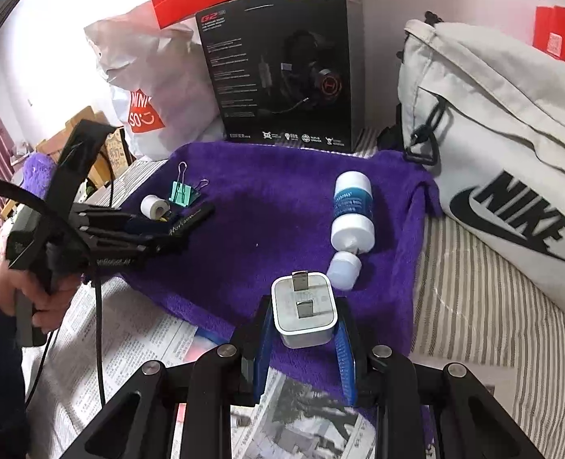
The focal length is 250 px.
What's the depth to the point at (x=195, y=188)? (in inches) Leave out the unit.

12.6

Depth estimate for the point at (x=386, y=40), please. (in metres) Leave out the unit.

0.255

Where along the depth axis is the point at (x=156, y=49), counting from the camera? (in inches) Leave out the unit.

10.1

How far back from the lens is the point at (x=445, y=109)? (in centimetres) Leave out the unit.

16.0

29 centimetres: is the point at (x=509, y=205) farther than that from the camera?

No

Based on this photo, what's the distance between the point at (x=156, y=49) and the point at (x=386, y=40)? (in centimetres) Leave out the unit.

32.3

